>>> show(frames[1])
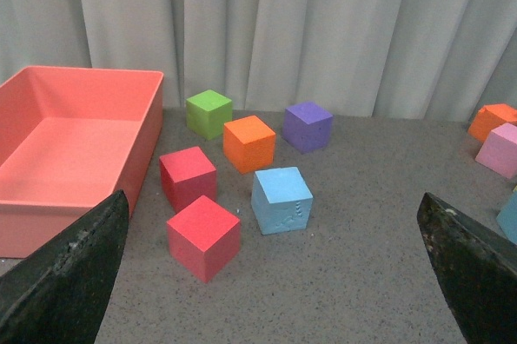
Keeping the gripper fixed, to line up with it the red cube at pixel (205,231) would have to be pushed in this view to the right.
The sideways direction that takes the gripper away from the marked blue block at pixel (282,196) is left.
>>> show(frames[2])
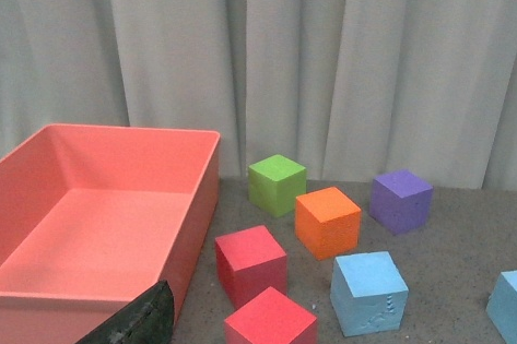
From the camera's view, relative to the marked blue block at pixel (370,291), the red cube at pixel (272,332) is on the left.
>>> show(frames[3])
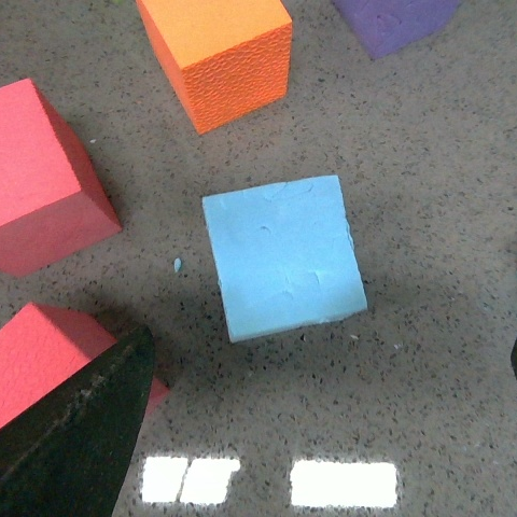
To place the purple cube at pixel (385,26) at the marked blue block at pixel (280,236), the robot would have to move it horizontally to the left in the image.
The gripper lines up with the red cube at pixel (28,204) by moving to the left.
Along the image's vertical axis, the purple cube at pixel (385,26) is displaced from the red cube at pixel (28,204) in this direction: up.
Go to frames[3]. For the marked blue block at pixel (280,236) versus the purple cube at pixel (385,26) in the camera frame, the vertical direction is down.
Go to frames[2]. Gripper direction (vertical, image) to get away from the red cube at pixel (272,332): up.
